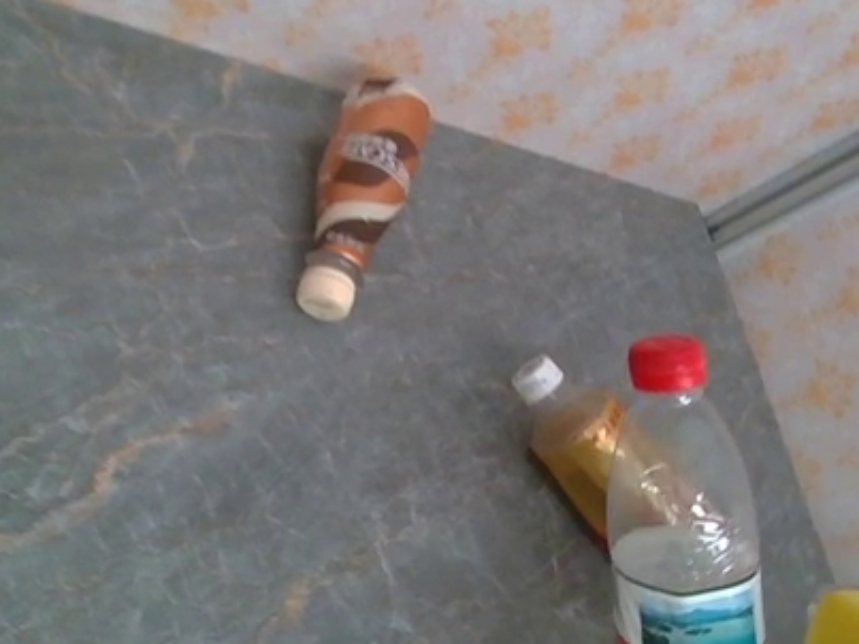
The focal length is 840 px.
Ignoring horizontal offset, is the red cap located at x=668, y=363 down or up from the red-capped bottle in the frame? up
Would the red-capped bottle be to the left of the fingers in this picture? no
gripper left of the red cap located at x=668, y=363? yes
